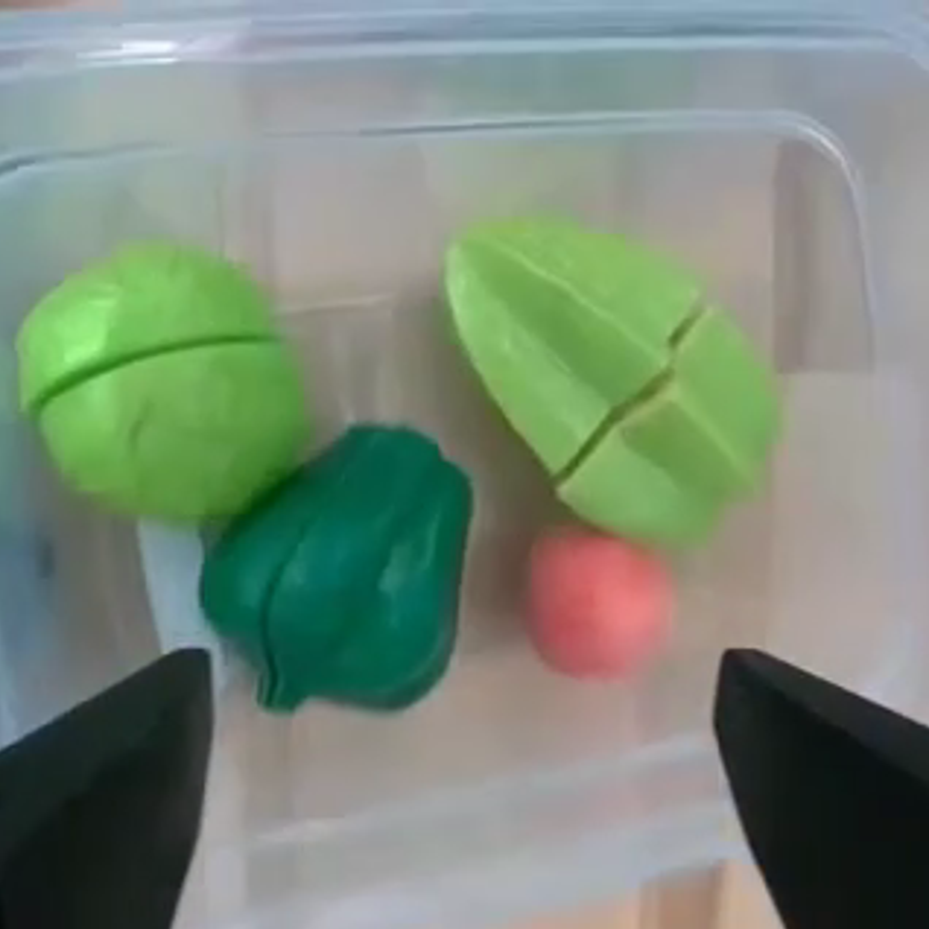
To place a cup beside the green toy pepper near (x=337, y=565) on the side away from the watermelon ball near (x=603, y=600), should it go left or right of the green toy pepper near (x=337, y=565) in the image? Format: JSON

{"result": "left"}

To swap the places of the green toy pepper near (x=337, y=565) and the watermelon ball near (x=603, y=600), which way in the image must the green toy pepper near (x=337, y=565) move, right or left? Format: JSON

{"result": "right"}

